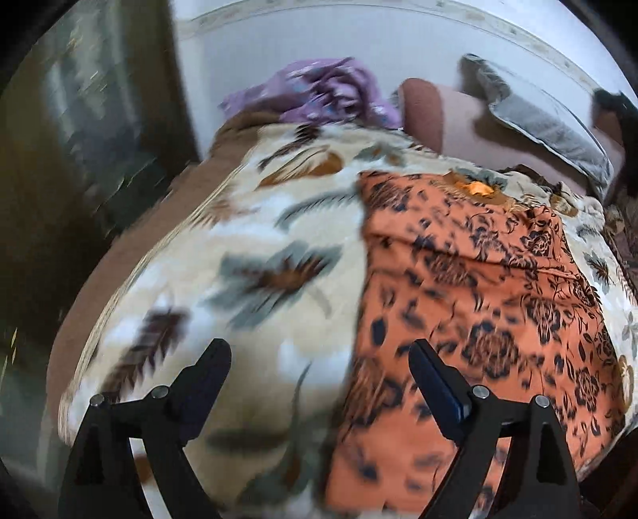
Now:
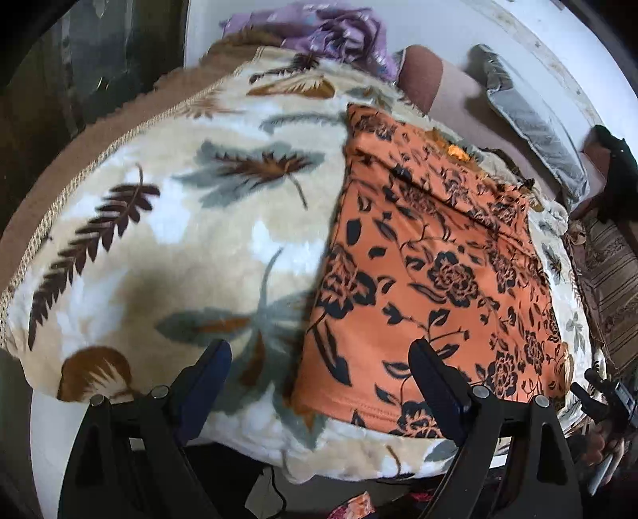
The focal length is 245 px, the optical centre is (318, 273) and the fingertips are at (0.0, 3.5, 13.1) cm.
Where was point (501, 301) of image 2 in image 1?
[546, 352]
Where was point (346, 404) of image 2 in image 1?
[377, 495]
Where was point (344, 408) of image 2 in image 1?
[375, 498]
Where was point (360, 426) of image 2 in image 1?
[392, 509]
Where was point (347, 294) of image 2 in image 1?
[374, 400]
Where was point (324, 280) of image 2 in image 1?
[351, 393]
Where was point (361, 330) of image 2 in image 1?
[390, 433]
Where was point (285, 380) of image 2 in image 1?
[319, 480]
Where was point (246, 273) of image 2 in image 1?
[278, 395]
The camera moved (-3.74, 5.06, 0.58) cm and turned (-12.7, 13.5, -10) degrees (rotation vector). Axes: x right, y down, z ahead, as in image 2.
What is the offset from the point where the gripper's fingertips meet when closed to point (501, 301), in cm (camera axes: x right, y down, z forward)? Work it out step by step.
In image 1: (546, 352)
Lens distortion: too large to triangulate
Depth ≈ 24.9 cm
Right of the camera ≈ 23.8 cm
Down from the camera ≈ 3.6 cm
From the fingertips = (right, down, depth) − fingertips = (23.8, 3.6, 24.9) − (0.0, 3.5, 13.1) = (23.8, 0.1, 11.8) cm
Between the fingers? no
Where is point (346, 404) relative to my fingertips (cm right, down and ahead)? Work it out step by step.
In image 1: (377, 495)
Lens distortion: significant, but it mostly cancels in the depth
Without the rotation = (377, 495) rotated by (12.7, -13.5, 10) degrees = (285, 411)
Disparity in x = 285 − 346 = -61 px
Pixels from centre = 285 − 318 = -33 px
Depth = (focal length × move right − pixels from centre × move ahead) / disparity = (245 × (-3.74) − (-33) × 0.58) / (-61) = (-916.3 − (-19.14)) / (-61) = -897.16 / (-61) = 14.7 cm
Right of the camera ≈ 1.9 cm
Down from the camera ≈ 8.8 cm
From the fingertips = (right, down, depth) − fingertips = (1.9, 8.8, 14.7) − (0.0, 3.5, 13.1) = (1.9, 5.3, 1.6) cm
Between the fingers? no
